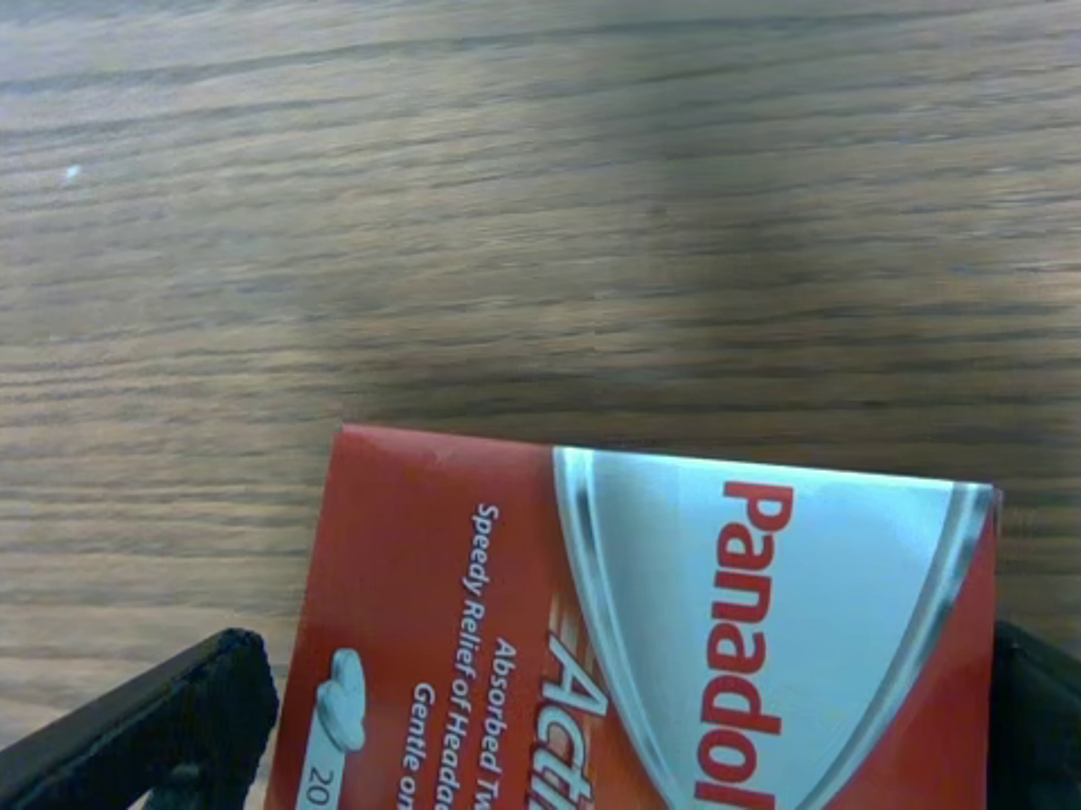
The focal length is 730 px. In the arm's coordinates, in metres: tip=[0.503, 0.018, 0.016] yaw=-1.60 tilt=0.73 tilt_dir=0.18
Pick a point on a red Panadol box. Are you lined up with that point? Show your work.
Red Panadol box: at (622, 631)
Spot straight below the gripper: (592, 663)
Error right in the image ≈ 0.006 m
Error up in the image ≈ 0.005 m
Image right, in the arm's axes = (cos(yaw), sin(yaw)) = (cos(-1.60), sin(-1.60)) = (-0.029, -1.000)
Image up, in the arm's axes = (-sin(yaw), cos(yaw)) = (1.000, -0.029)
Move = error right × image right + error up × image up = 0.006 × (-0.029, -1.000) + 0.005 × (1.000, -0.029) = (0.005, -0.006) m
New position = tip + move = (0.503, 0.018) + (0.005, -0.006) = (0.508, 0.012) m
Distance to move = √(0.005² + (-0.006)²) = 0.008 m
Lined up (within 0.02 m)? 0.008 < 0.02, so yes
